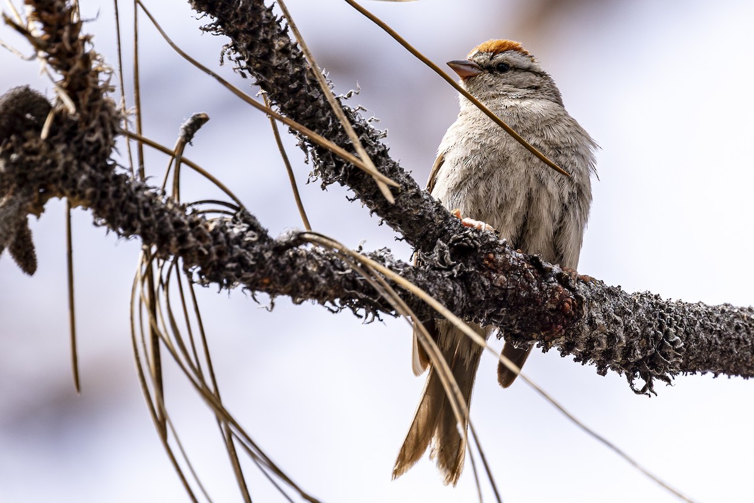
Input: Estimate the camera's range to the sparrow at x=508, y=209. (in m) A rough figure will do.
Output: 0.30
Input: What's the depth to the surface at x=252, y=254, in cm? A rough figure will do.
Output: 18
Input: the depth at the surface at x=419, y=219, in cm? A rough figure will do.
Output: 22
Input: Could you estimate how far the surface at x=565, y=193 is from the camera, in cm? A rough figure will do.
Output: 30
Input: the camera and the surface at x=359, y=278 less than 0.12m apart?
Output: no
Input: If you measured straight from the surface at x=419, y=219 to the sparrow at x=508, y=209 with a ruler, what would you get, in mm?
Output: 81
